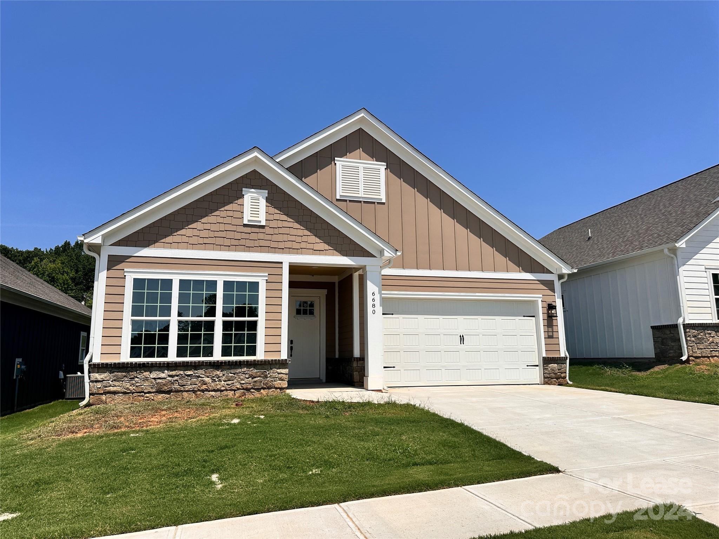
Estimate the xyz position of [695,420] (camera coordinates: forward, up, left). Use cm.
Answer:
(796, -245, -543)

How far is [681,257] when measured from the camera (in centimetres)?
1447

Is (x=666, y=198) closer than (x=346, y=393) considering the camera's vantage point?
No

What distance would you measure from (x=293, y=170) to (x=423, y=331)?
5627mm

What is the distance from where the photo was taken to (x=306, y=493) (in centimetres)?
471

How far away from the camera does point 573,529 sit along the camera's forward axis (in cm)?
378

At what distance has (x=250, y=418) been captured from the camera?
317 inches

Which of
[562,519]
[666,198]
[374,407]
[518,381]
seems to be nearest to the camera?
[562,519]

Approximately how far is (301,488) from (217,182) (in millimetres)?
7347

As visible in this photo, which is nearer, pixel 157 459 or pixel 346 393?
pixel 157 459

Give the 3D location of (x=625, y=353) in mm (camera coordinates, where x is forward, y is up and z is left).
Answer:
(16125, -2756, -8727)

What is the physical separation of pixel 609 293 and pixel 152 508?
1640 cm

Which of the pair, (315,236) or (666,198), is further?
(666,198)

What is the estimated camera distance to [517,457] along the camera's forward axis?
594 cm

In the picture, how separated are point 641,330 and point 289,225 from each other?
39.1ft

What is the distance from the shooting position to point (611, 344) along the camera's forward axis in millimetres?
16703

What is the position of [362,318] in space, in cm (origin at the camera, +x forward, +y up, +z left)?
(1184, -117, -8)

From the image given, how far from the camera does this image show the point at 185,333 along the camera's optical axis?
32.4 ft

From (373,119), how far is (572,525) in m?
12.1

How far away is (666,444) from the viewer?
652 centimetres

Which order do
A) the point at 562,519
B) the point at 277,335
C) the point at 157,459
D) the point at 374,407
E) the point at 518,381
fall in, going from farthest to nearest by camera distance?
1. the point at 518,381
2. the point at 277,335
3. the point at 374,407
4. the point at 157,459
5. the point at 562,519

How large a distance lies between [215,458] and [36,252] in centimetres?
5998

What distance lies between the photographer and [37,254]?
180 feet
